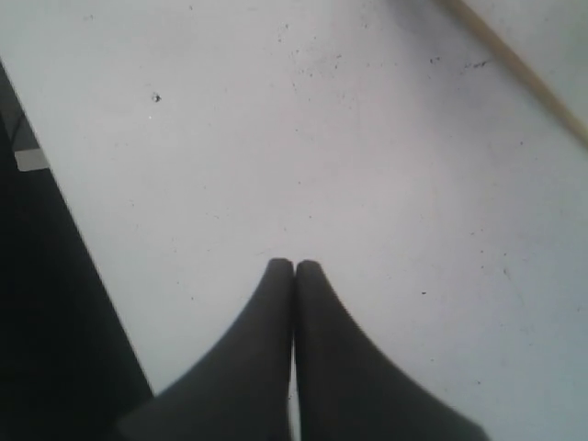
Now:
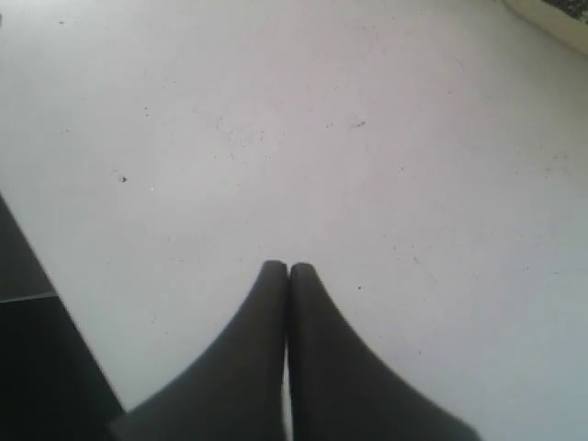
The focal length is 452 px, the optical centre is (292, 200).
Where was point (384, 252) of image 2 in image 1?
[467, 254]
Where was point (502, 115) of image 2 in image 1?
out of view
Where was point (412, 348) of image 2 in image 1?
[475, 381]
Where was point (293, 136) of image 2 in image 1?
[379, 70]
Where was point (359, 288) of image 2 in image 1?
[425, 293]
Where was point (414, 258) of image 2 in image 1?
[505, 270]
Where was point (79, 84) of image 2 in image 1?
out of view
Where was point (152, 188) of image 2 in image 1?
[192, 116]
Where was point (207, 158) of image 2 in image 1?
[262, 85]
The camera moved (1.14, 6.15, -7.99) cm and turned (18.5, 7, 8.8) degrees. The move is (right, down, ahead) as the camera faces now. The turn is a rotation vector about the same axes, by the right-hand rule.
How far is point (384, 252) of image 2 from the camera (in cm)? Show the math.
Same point in image 1: (467, 254)
Lens distortion: small
Corrected for the turn = (467, 254) rotated by (-18.5, -7, -8.8) degrees = (436, 382)
Parallax in y = 382 - 252 = 130 px
Pixels from centre = 382 - 200 = 182 px
Depth = (focal length * move down - pixels from centre * move ahead) / parallax = (452 * 6.15 - 182 * (-7.99)) / 130 = (2779.8 - (-1454.18)) / 130 = 4233.98 / 130 = 32.6 cm
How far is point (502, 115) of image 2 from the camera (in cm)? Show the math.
Same point in image 1: out of view, so can't triangulate
Depth by eye ≈ 36.9 cm
